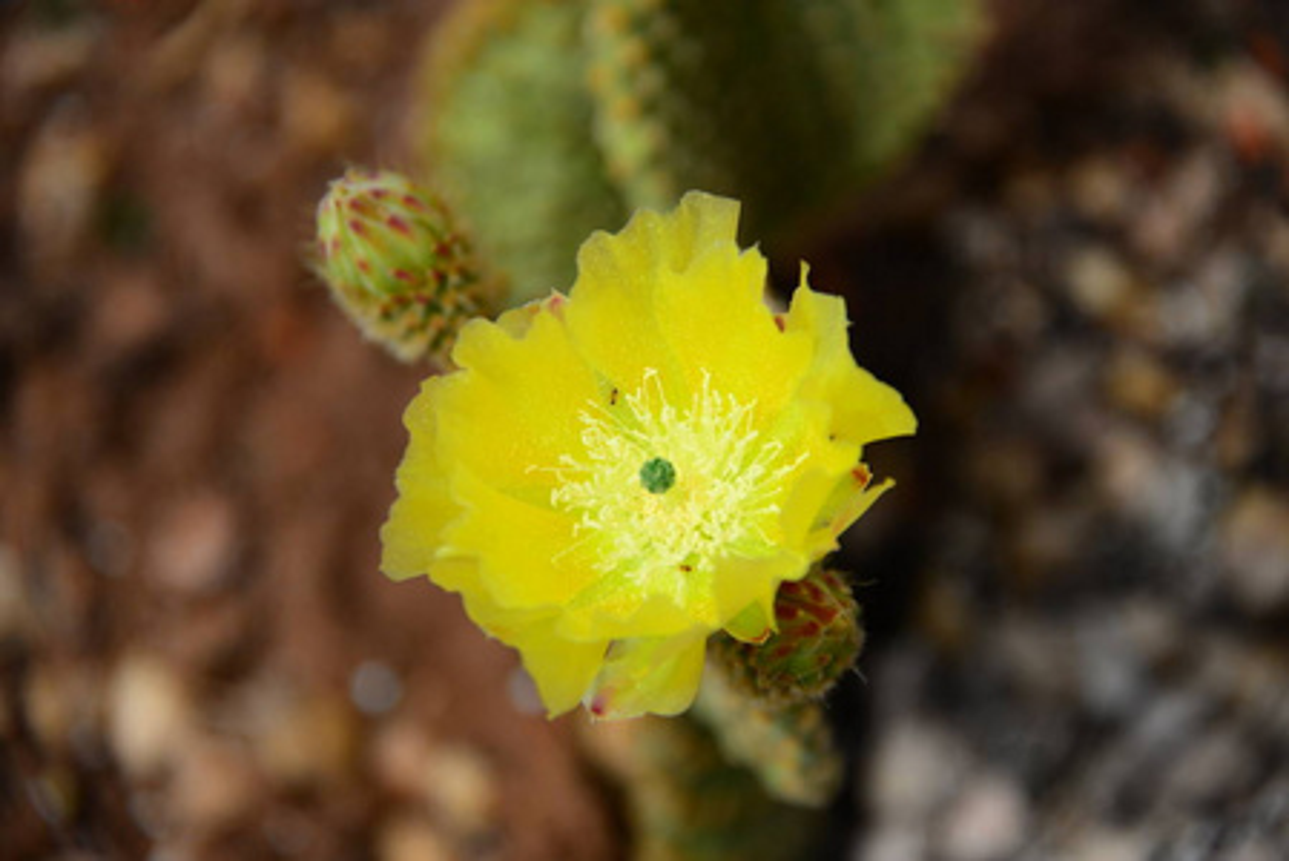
Which one is closer to the lens, the yellow petal at column 515, row 403 or pixel column 1247, row 380, in this image?
the yellow petal at column 515, row 403
Please report the distance between the lens and the cactus flower bud at column 397, row 262. A rough figure will do. Write numbers in words.
two hundred seventy-eight millimetres
Next: the yellow cactus flower or pixel column 1258, row 394, which is closer to the camera?
the yellow cactus flower
